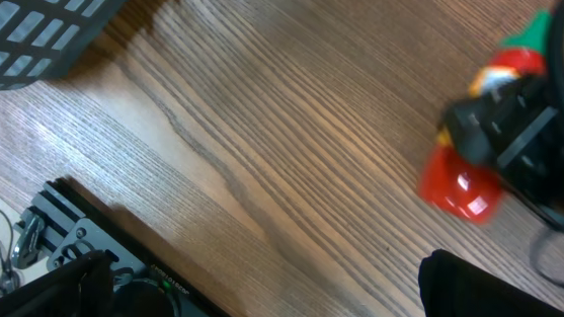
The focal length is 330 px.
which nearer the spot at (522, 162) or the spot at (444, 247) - The spot at (522, 162)
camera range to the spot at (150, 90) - 0.31m
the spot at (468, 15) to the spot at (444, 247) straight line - 0.22m
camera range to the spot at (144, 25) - 0.30m
